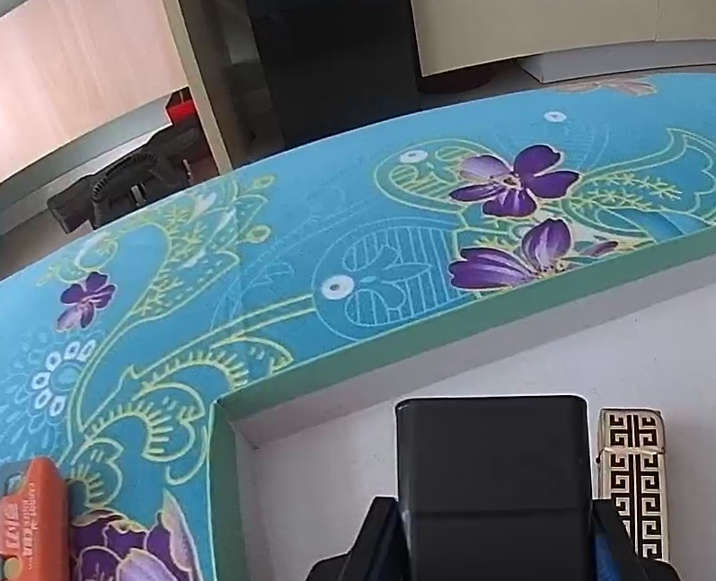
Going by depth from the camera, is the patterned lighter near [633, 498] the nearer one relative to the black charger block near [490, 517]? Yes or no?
No
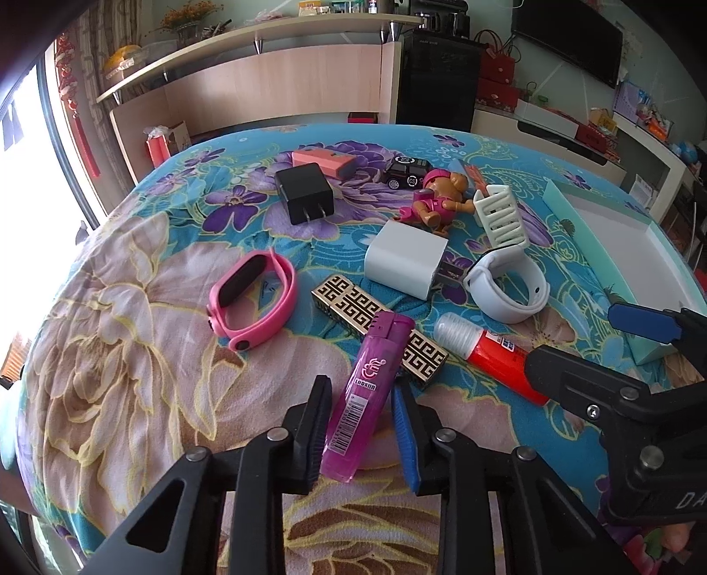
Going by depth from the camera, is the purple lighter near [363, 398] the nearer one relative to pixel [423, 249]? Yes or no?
Yes
